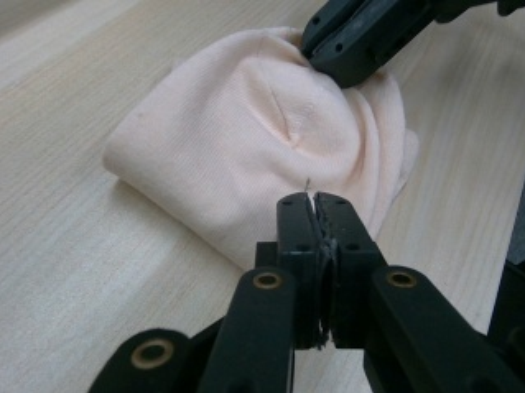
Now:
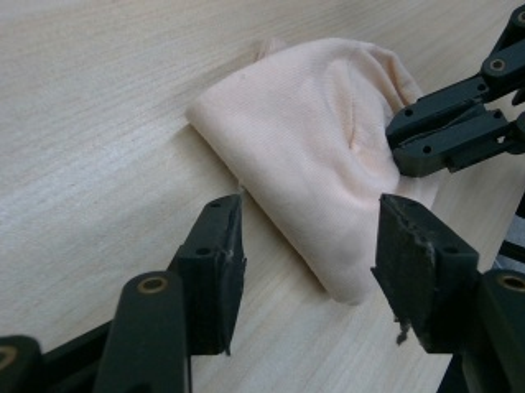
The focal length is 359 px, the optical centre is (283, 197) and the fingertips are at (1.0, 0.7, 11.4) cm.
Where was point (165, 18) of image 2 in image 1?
[71, 81]
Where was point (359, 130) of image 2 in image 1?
[291, 117]
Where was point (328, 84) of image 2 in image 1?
[239, 85]
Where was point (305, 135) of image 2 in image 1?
[228, 150]
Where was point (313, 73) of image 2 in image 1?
[218, 79]
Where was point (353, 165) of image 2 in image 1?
[290, 160]
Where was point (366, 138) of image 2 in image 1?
[301, 122]
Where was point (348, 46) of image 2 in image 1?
[252, 38]
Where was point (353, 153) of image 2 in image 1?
[290, 145]
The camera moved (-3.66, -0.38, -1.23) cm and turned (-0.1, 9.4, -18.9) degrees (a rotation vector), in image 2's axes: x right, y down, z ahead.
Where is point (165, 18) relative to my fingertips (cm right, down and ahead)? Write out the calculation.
Match in image 1: (71, 81)
Lens distortion: small
With the camera's turn undone = (71, 81) rotated by (0.1, -9.4, 18.9) degrees = (41, -12)
Parallax in x = 41 − 165 = -124 px
Pixels from centre = 41 − 283 = -242 px
Depth = (focal length × move right − pixels from centre × move ahead) ÷ parallax = (359 × (-3.66) − (-242) × (-1.23)) ÷ (-124) = (-1313.94 − 297.66) ÷ (-124) = -1611.6 ÷ (-124) = 13.0 cm
Right of the camera = (x − centre x) × depth ÷ focal length = (165 − 283) × 13.0 ÷ 359 = -4.3 cm
Down from the camera = (y − centre y) × depth ÷ focal length = (18 − 197) × 13.0 ÷ 359 = -6.5 cm
Offset = (right, down, depth) − fingertips = (-4.3, -6.5, 13.0) − (1.0, 0.7, 11.4) = (-5.3, -7.2, 1.6) cm
Would the fingertips close on that exact spot? no
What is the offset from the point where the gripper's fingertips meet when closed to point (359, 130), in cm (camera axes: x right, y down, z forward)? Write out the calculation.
Match in image 1: (291, 117)
Lens distortion: small
With the camera's turn undone = (291, 117) rotated by (0.1, -9.4, 18.9) degrees = (259, 113)
Parallax in x = 259 − 359 = -100 px
Pixels from centre = 259 − 283 = -24 px
Depth = (focal length × move right − pixels from centre × move ahead) ÷ parallax = (359 × (-3.66) − (-24) × (-1.23)) ÷ (-100) = (-1313.94 − 29.52) ÷ (-100) = -1343.46 ÷ (-100) = 13.4 cm
Right of the camera = (x − centre x) × depth ÷ focal length = (359 − 283) × 13.4 ÷ 359 = 2.8 cm
Down from the camera = (y − centre y) × depth ÷ focal length = (130 − 197) × 13.4 ÷ 359 = -2.5 cm
Offset = (right, down, depth) − fingertips = (2.8, -2.5, 13.4) − (1.0, 0.7, 11.4) = (1.8, -3.2, 2.0) cm
Would the fingertips close on that exact spot? no
